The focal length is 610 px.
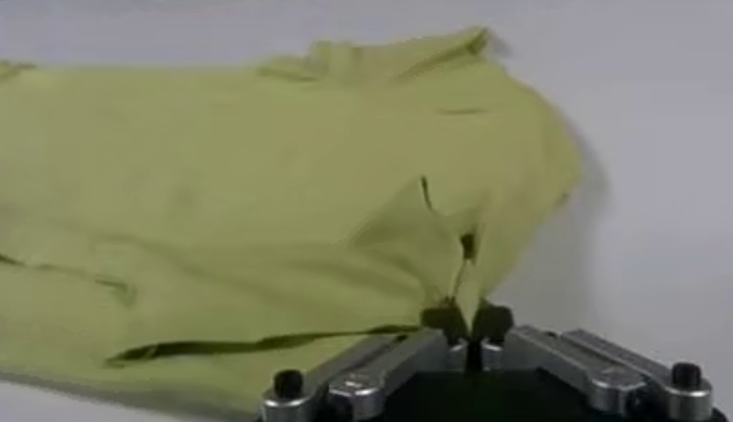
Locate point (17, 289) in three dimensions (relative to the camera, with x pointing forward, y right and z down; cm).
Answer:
(33.2, -17.3, 3.9)

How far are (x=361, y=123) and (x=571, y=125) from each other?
0.467 ft

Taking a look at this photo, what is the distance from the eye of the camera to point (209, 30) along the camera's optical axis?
0.608 m

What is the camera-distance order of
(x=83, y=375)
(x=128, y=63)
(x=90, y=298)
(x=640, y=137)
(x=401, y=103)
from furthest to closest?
1. (x=128, y=63)
2. (x=401, y=103)
3. (x=640, y=137)
4. (x=90, y=298)
5. (x=83, y=375)

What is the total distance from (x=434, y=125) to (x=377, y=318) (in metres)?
0.167

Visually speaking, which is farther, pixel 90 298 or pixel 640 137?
pixel 640 137

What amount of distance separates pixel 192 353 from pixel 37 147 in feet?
0.865

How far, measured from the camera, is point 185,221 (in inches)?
14.12

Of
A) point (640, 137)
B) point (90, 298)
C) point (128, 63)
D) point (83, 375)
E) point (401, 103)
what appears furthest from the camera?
point (128, 63)

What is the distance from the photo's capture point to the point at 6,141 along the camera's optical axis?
0.474 metres

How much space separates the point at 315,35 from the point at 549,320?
384 mm

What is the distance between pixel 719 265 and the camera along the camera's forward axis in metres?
0.274

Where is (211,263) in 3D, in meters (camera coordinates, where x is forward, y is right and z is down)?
(0.316, -0.076, 0.026)

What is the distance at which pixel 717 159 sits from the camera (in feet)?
1.105

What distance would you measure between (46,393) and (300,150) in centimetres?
19.2

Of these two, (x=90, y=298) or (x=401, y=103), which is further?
(x=401, y=103)

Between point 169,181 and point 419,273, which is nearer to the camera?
point 419,273

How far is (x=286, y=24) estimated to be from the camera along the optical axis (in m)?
0.595

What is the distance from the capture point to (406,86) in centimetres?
45.0

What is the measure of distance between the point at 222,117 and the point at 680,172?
0.316 m

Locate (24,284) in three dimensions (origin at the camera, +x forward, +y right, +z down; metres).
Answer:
(0.335, -0.171, 0.036)

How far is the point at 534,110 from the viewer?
0.392m

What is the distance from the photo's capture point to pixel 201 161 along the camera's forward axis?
0.411 meters
